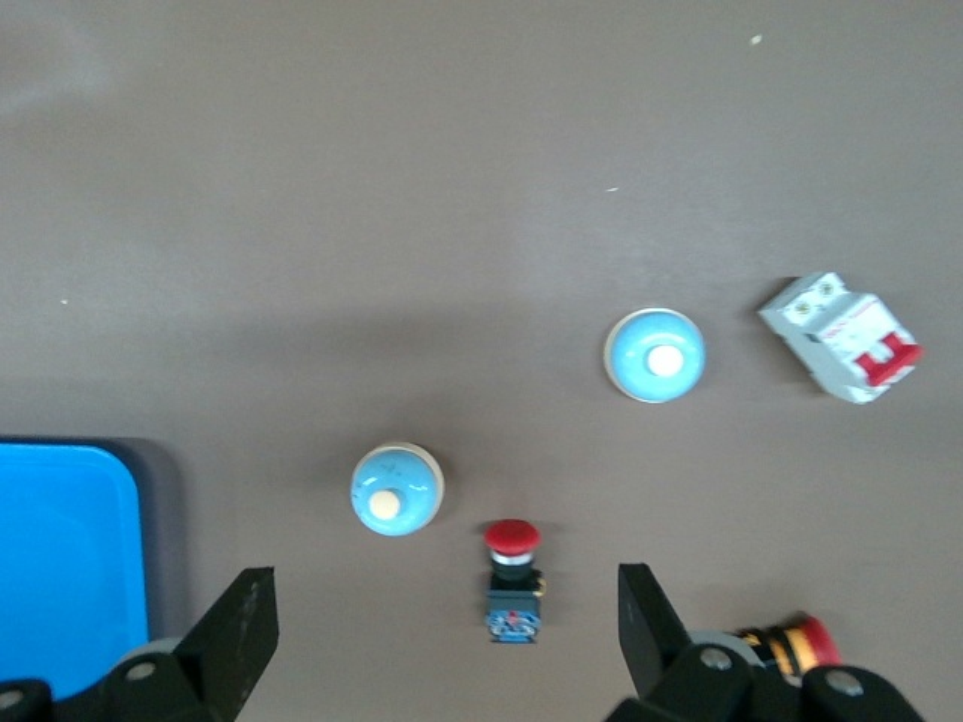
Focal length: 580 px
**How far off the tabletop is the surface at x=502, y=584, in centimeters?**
2.3

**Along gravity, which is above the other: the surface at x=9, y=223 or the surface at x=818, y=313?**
surface at x=818, y=313

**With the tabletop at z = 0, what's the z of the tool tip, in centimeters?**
24.9

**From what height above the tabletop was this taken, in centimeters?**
40.3

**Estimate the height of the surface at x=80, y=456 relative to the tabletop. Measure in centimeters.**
3.3

